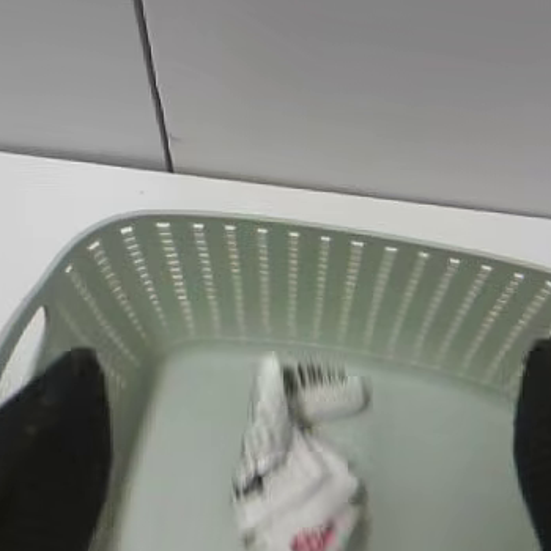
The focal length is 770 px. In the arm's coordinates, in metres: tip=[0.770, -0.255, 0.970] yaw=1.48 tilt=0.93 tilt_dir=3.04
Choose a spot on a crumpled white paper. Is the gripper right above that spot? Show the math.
Crumpled white paper: pixel (292, 474)
Spot straight below the gripper: (306, 549)
Gap right in the picture ≈ -0.005 m
Gap up in the picture ≈ 0.024 m
Picture right, in the arm's axes = (cos(yaw), sin(yaw)) = (cos(1.48), sin(1.48)) = (0.091, 0.996)
Picture up, in the arm's axes = (-sin(yaw), cos(yaw)) = (-0.996, 0.091)
Move = gap right · picture right + gap up · picture up = -0.005 · (0.091, 0.996) + 0.024 · (-0.996, 0.091) = (-0.024, -0.003) m
New position = tip + move = (0.770, -0.255) + (-0.024, -0.003) = (0.746, -0.258) m
Distance to move = √((-0.024)² + (-0.003)²) = 0.024 m
Lined up (within 0.02 m)? 0.024 ≥ 0.02, so no
